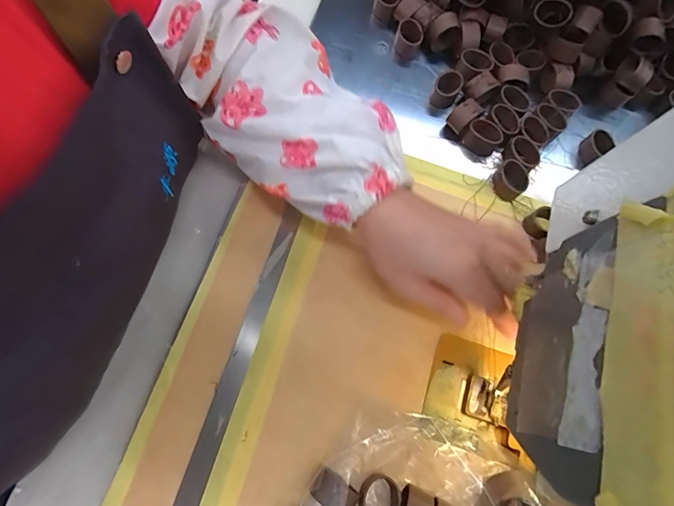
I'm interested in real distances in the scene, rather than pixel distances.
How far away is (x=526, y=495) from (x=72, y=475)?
0.309 meters

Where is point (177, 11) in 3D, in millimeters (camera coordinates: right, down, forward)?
(-97, -147, 234)

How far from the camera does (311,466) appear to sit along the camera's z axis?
0.901 feet

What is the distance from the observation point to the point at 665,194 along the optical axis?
0.437ft

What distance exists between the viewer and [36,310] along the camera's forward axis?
173 millimetres

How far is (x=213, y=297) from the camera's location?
1.004 ft

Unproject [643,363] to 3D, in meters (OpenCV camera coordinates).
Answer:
(0.095, 0.034, 0.120)

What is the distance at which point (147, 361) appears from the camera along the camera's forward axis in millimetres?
287

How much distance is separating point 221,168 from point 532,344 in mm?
276

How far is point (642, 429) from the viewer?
0.114 metres

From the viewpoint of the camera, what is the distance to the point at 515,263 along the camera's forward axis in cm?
26.3

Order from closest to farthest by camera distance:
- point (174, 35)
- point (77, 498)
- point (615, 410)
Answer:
1. point (615, 410)
2. point (174, 35)
3. point (77, 498)

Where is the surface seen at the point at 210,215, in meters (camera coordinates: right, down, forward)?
(-0.108, -0.032, 0.329)

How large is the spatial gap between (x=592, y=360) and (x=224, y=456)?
0.796 feet

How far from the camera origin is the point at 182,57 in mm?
257

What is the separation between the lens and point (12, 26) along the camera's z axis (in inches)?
6.23

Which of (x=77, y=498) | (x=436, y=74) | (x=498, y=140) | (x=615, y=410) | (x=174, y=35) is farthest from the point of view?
(x=436, y=74)

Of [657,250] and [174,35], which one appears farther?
[174,35]

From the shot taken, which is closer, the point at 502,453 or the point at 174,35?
the point at 174,35

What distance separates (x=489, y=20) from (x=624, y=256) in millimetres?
332

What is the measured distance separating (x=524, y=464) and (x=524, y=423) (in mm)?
143

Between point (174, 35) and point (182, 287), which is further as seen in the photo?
point (182, 287)

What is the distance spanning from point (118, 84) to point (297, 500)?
281 mm
